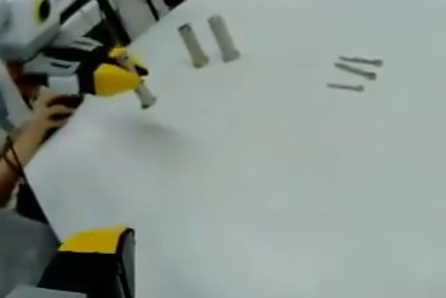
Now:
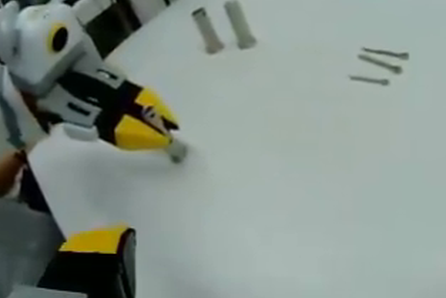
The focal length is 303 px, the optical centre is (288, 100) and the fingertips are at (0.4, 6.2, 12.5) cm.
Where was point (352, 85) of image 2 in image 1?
[334, 93]
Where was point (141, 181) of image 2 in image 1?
[136, 187]
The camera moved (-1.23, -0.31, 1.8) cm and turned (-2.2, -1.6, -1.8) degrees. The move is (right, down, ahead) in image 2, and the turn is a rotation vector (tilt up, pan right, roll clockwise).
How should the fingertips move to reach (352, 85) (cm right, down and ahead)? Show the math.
Same point in image 1: (334, 93)
Lens distortion: too large to triangulate
Depth ≈ 28.3 cm
Right of the camera = (x − centre x) × depth ÷ focal length = (352 − 288) × 28.3 ÷ 303 = 6.0 cm
Down from the camera = (y − centre y) × depth ÷ focal length = (85 − 100) × 28.3 ÷ 303 = -1.4 cm
Offset = (right, down, depth) − fingertips = (6.0, -1.4, 28.3) − (0.4, 6.2, 12.5) = (5.6, -7.6, 15.8) cm
Is that point where the fingertips would close? no
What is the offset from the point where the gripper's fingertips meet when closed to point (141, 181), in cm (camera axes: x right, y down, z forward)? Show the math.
Same point in image 1: (136, 187)
Lens distortion: too large to triangulate
Depth ≈ 26.4 cm
Right of the camera ≈ -14.4 cm
Down from the camera ≈ 7.9 cm
Offset = (right, down, depth) − fingertips = (-14.4, 7.9, 26.4) − (0.4, 6.2, 12.5) = (-14.8, 1.7, 13.9) cm
Is that point where the fingertips would close? no
